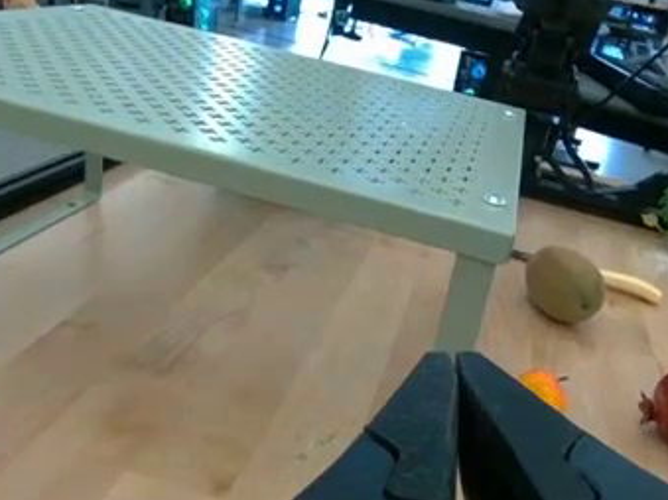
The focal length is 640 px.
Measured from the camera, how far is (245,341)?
1.288 ft

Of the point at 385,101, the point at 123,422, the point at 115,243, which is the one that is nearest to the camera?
the point at 123,422

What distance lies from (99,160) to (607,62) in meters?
0.894

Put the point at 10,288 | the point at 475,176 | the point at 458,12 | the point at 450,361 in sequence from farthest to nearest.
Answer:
the point at 458,12, the point at 10,288, the point at 475,176, the point at 450,361

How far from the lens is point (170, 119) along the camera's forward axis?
260 millimetres

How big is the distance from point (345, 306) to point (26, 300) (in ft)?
0.652

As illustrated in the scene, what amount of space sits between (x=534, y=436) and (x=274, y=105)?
255 millimetres

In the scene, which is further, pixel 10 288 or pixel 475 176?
pixel 10 288

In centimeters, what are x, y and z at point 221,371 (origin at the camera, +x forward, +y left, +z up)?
(36.4, 6.2, -6.8)

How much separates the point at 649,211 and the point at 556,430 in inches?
27.49

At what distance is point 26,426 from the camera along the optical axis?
12.12 inches

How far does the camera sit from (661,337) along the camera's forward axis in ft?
1.562

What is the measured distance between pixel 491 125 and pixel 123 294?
0.252 meters

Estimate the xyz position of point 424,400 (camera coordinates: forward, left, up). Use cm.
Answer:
(8.3, -1.2, -2.0)

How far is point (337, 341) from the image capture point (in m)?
0.406

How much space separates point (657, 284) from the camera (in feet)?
1.847

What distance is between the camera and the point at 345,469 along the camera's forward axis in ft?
0.216

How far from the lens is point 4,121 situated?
252mm

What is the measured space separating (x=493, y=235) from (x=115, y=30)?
0.289 m

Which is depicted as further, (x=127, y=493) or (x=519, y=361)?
(x=519, y=361)

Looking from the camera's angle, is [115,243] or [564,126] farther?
[564,126]

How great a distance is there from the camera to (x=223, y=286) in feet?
1.459

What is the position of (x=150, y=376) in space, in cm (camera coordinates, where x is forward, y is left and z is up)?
(35.1, 9.8, -6.9)
